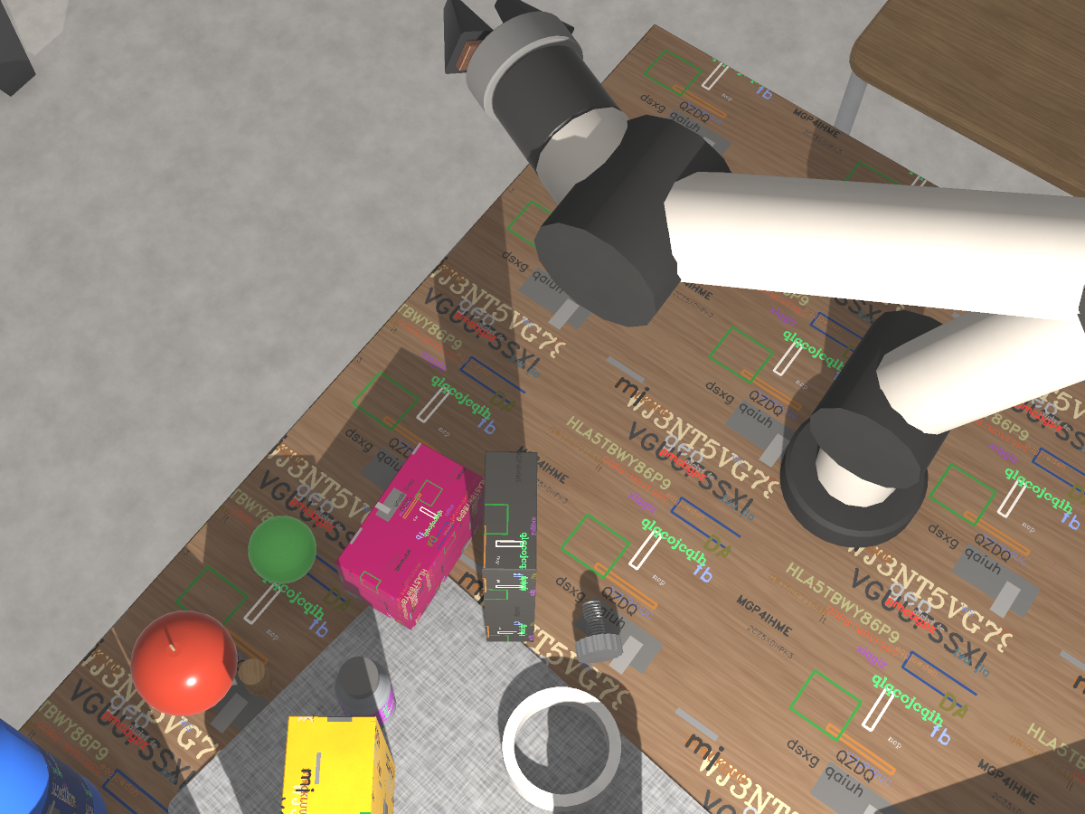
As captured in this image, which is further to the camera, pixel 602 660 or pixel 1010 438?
pixel 1010 438

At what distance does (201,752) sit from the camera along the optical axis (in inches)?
44.68

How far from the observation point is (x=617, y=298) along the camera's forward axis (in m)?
0.91

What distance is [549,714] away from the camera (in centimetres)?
115.0

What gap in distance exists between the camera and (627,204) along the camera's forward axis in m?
0.88

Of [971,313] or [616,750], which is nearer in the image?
[971,313]

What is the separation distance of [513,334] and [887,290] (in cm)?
51.8

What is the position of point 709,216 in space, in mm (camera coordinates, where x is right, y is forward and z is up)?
(103, 871, 118)

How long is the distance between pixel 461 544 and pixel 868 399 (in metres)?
0.36

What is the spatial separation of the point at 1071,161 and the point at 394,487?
4.137ft

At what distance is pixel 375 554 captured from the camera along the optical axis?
1.13 metres

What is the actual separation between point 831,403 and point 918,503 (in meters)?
0.20

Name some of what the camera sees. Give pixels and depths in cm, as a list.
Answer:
- box [413, 535]: 113.9 cm

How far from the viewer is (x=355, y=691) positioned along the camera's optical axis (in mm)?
1059

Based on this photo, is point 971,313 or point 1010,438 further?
point 1010,438

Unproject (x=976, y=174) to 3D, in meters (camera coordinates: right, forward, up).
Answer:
(0.778, 2.522, 0.418)

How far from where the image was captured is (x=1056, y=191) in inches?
98.77

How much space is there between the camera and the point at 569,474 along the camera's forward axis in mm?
1246
